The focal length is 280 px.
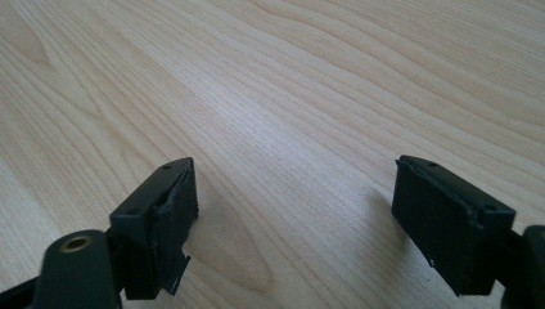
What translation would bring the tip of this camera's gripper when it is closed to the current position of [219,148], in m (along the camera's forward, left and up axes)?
(0.005, 0.031, 0.009)

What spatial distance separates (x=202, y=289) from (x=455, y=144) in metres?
0.12

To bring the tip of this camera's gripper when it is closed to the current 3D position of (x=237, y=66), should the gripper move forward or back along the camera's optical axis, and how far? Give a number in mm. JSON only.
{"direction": "forward", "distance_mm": 29}

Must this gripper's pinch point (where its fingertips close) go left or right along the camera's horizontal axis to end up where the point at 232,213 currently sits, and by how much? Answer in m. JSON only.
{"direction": "left", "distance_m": 0.024}

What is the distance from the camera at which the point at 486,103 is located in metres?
0.13

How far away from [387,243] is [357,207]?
16mm

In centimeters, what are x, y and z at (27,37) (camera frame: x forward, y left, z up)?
(15.2, 13.4, 6.3)

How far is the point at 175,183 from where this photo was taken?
74 millimetres

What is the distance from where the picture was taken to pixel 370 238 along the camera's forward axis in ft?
0.33

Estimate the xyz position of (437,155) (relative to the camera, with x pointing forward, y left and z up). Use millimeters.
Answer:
(117, -70, 0)

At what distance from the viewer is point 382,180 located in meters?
0.11

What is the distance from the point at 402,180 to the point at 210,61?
108 mm

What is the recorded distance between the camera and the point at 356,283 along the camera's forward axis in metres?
0.09

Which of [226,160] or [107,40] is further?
[107,40]

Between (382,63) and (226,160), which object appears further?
(382,63)

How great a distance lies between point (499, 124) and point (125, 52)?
0.18 metres

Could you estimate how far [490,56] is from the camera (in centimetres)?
14.5

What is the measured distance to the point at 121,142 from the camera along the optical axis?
0.12m

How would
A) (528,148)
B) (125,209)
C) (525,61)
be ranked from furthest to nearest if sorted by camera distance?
(525,61), (528,148), (125,209)

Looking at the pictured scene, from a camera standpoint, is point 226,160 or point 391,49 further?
point 391,49

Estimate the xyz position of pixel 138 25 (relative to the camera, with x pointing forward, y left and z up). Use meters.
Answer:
(0.157, 0.076, 0.073)

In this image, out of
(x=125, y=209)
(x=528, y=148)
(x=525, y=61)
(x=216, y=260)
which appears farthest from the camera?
(x=525, y=61)

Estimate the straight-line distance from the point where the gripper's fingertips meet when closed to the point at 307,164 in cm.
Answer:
0.7

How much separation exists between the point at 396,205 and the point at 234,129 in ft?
0.23

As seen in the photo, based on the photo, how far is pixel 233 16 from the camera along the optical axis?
16.1 cm

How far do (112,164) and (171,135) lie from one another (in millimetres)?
26

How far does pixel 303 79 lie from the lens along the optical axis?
5.40 inches
